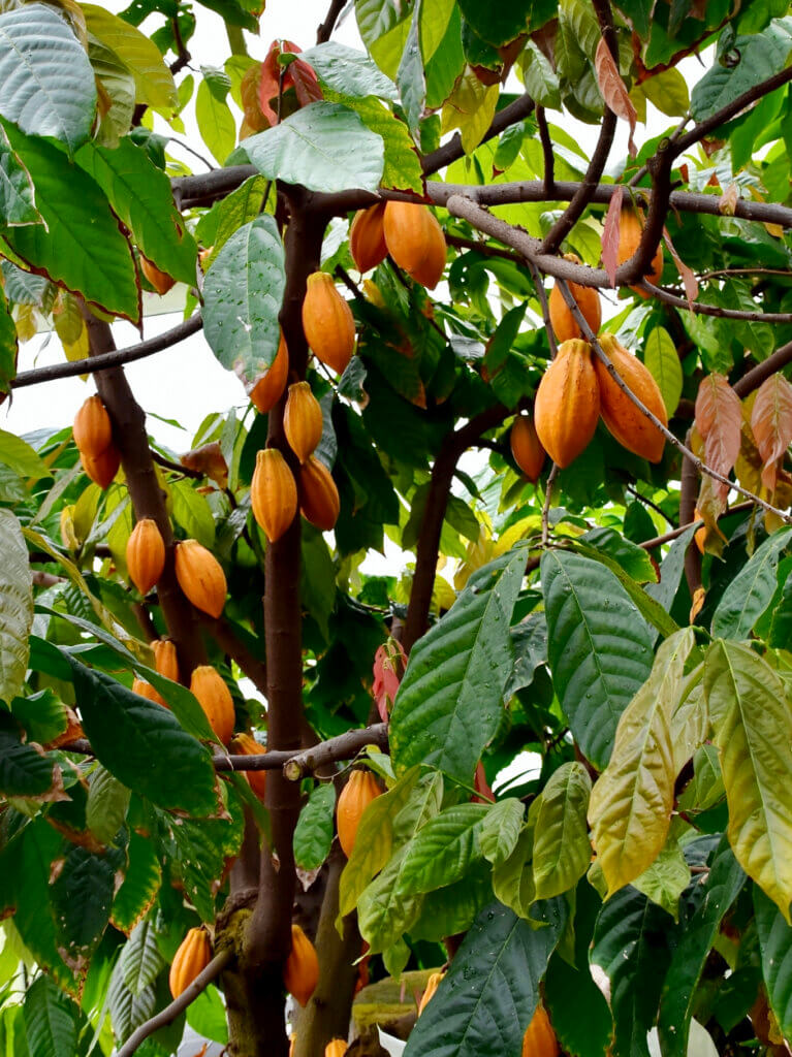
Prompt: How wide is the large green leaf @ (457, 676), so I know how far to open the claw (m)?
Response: 0.122 metres or so.

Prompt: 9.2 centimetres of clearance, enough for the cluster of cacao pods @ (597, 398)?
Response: no

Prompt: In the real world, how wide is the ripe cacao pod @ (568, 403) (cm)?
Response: The ripe cacao pod @ (568, 403): about 8.1 centimetres.

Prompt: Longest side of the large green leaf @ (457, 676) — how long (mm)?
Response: around 302 millimetres

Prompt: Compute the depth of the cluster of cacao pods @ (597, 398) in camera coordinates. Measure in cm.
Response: It's 212.4 centimetres away.

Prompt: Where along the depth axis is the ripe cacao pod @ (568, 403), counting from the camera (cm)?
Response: Roughly 210.2 centimetres from the viewpoint.

